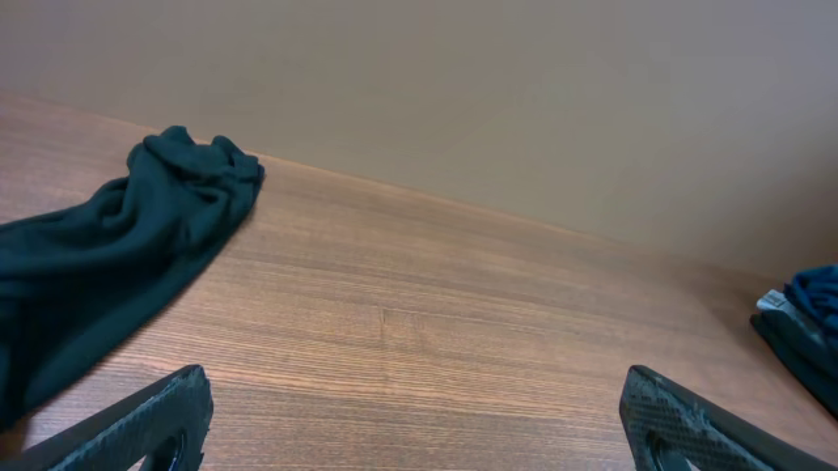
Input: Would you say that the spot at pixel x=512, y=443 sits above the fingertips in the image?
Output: no
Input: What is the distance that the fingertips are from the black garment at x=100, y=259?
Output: 275mm
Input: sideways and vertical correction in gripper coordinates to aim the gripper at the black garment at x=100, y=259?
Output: left 208mm / down 62mm
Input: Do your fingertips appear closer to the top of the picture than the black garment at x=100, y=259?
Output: no
